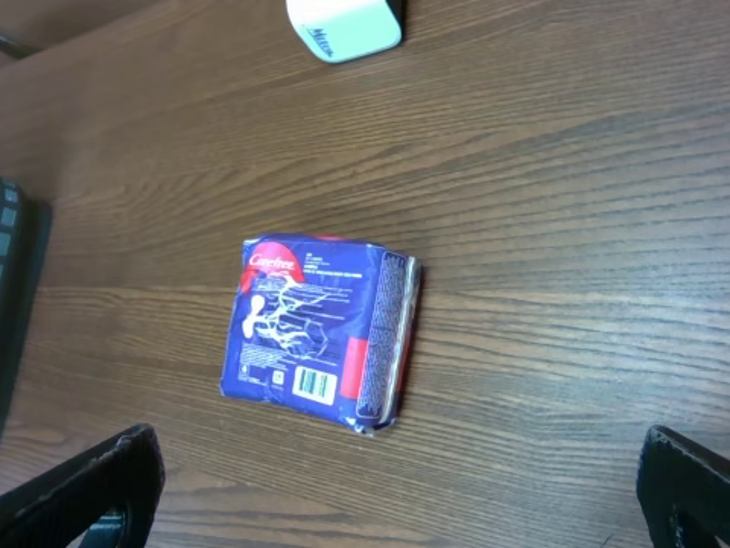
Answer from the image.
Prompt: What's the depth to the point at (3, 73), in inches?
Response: 34.5in

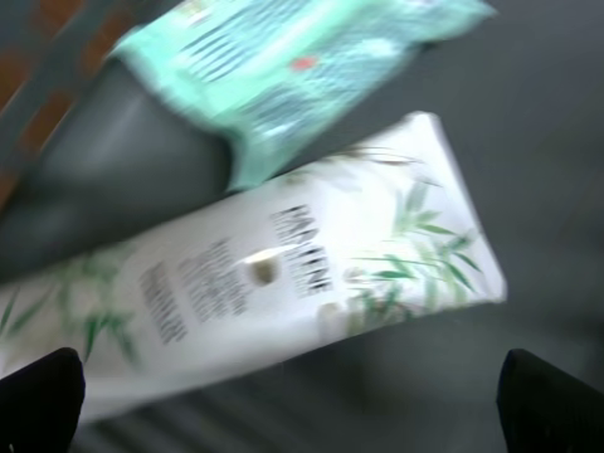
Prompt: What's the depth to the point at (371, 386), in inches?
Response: 6.2in

